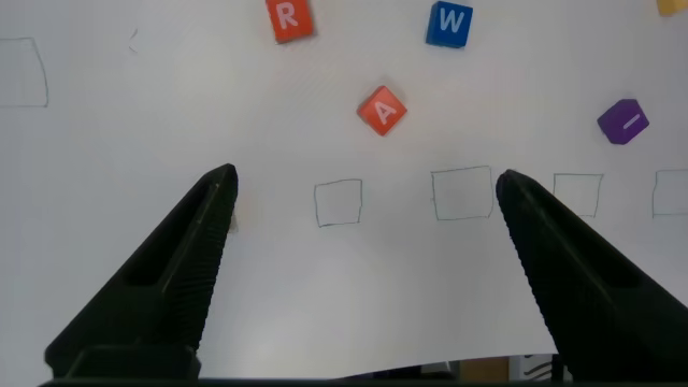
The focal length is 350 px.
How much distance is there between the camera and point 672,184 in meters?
0.349

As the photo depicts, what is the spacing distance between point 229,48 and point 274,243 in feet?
0.550

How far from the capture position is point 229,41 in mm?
273

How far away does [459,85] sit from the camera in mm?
301

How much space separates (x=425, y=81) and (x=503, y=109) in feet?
0.256

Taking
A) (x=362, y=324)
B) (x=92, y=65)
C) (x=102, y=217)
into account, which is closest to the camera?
(x=92, y=65)

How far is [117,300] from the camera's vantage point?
0.233ft

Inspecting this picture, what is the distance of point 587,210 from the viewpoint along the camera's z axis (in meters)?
0.344

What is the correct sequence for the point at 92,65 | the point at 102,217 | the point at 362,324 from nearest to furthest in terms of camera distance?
the point at 92,65 → the point at 102,217 → the point at 362,324

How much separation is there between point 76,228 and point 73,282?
5.0 cm

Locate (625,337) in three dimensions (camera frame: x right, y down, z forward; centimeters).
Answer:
(5.6, 2.8, 6.7)

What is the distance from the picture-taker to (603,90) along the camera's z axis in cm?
31.7

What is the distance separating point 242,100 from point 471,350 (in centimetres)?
33.9

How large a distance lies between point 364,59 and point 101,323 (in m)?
0.268

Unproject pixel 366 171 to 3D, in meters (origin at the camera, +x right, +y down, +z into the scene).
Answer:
(0.026, -0.019, 0.309)

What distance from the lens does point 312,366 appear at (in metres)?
0.348

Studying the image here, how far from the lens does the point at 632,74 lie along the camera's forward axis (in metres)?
0.316

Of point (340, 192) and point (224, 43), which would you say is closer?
point (224, 43)

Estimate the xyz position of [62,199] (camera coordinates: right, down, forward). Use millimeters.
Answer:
(-228, 6, 286)

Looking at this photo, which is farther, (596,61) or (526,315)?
(526,315)

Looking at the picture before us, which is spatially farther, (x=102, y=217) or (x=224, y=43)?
(x=102, y=217)

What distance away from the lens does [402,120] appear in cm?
30.2

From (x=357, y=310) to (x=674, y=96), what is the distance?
364mm
